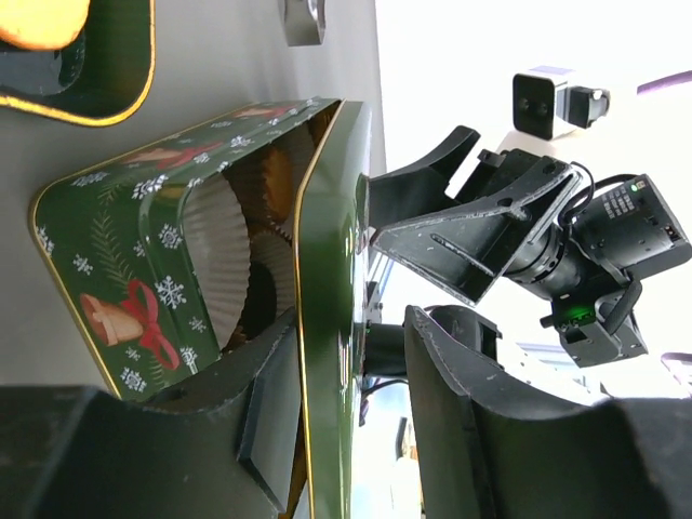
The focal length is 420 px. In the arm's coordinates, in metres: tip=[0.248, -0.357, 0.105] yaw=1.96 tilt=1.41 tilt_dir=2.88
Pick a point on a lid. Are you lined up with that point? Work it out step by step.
Lid: pixel (324, 250)
Where the gripper would land if it went straight down: (139, 309)
Error right in the picture ~ -0.034 m, after correcting for the viewing angle (in raw pixels, the point is right of the landing spot)
Error up in the picture ~ 0.020 m
Picture right, in the arm's axes = (cos(yaw), sin(yaw)) = (cos(1.96), sin(1.96)) = (-0.379, 0.925)
Picture up, in the arm's axes = (-sin(yaw), cos(yaw)) = (-0.925, -0.379)
Move = error right * picture right + error up * picture up = -0.034 * (-0.379, 0.925) + 0.020 * (-0.925, -0.379) = (-0.006, -0.039) m
Goal = tip + move = (0.248, -0.357) + (-0.006, -0.039) = (0.242, -0.396) m
Length of the move = sqrt((-0.006)**2 + (-0.039)**2) = 0.039 m
Lined up (within 0.02 m)? 0.039 >= 0.02, so no
